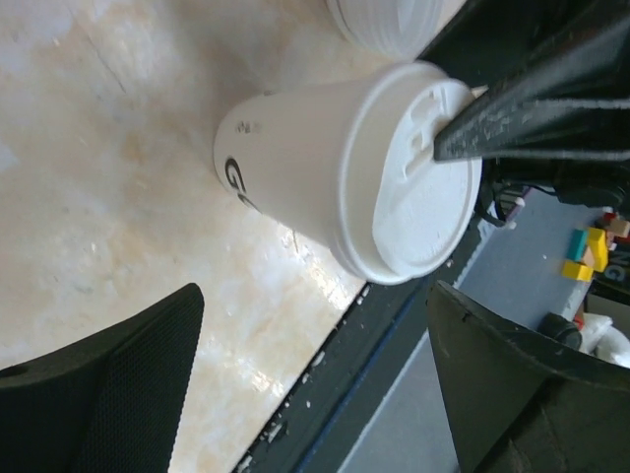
What depth would a depth sensor at the camera report for the spot at x=300, y=353, in centimetres? Roughly is fine. Don't use digits.
=> thirty-three centimetres
Which lies at the greater depth: the spot at x=27, y=49 or the spot at x=499, y=295?
=> the spot at x=499, y=295
What's the range from the camera to the spot at x=189, y=364, in centimetres? Roughly is fine. Don't use digits.
=> thirteen centimetres
